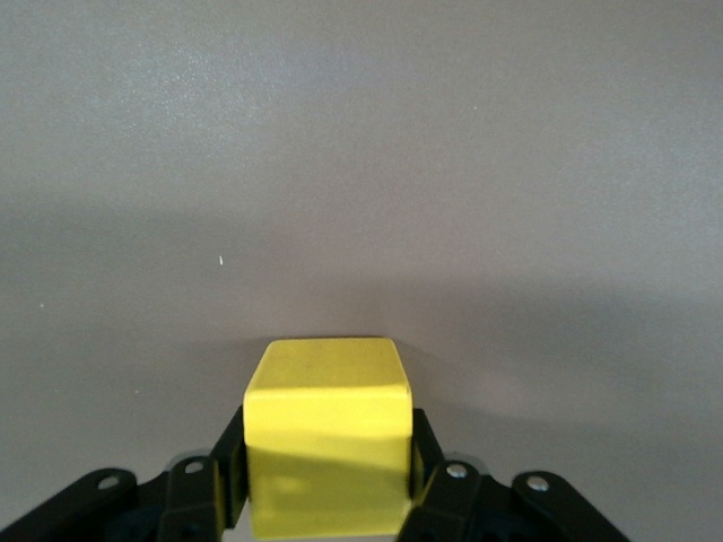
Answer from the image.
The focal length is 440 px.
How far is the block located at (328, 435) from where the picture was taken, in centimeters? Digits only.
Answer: 12.7
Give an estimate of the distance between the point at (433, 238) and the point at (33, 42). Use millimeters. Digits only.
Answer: 170
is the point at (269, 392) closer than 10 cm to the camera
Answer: no
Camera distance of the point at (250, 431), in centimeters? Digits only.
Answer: 12.6
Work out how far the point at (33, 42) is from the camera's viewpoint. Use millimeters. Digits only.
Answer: 165
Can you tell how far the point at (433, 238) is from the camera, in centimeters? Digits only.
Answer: 16.9
